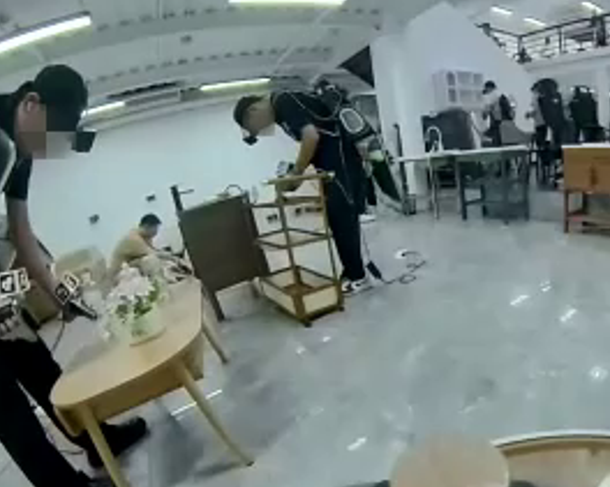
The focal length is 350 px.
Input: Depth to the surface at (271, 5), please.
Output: Approximately 385.1 cm.
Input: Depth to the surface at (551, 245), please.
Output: Approximately 216.7 cm.
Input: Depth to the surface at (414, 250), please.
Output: Approximately 283.8 cm.
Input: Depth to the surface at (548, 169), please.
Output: Approximately 332.7 cm.
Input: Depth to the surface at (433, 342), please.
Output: Approximately 140.2 cm.
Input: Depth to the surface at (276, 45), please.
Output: Approximately 525.0 cm.
